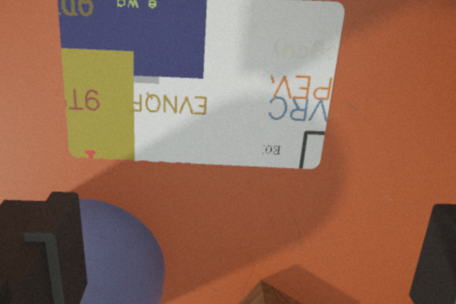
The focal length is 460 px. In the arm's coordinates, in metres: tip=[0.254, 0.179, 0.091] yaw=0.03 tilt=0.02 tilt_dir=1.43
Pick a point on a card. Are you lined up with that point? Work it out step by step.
Card: pixel (197, 77)
Where the gripper would land: (234, 141)
Offset right in the image ≈ -0.012 m
Offset up in the image ≈ 0.021 m
Image right, in the arm's axes = (cos(yaw), sin(yaw)) = (cos(0.03), sin(0.03)) = (1.000, 0.030)
Image up, in the arm's axes = (-sin(yaw), cos(yaw)) = (-0.030, 1.000)
Move = offset right × image right + offset up × image up = -0.012 × (1.000, 0.030) + 0.021 × (-0.030, 1.000) = (-0.013, 0.021) m
New position = tip + move = (0.254, 0.179) + (-0.013, 0.021) = (0.241, 0.200) m
Length of the move = √((-0.013)² + 0.021²) = 0.025 m
Lined up (within 0.02 m)? 0.025 ≥ 0.02, so no
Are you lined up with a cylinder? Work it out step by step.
Cylinder: pixel (113, 298)
Where the gripper would land: (234, 141)
Offset right in the image ≈ -0.034 m
Offset up in the image ≈ -0.032 m
Image right, in the arm's axes = (cos(yaw), sin(yaw)) = (cos(0.03), sin(0.03)) = (1.000, 0.030)
Image up, in the arm's axes = (-sin(yaw), cos(yaw)) = (-0.030, 1.000)
Move = offset right × image right + offset up × image up = -0.034 × (1.000, 0.030) + (-0.032) × (-0.030, 1.000) = (-0.033, -0.033) m
New position = tip + move = (0.254, 0.179) + (-0.033, -0.033) = (0.221, 0.146) m
Length of the move = √((-0.033)² + (-0.033)²) = 0.047 m
Lined up (within 0.02 m)? 0.047 ≥ 0.02, so no
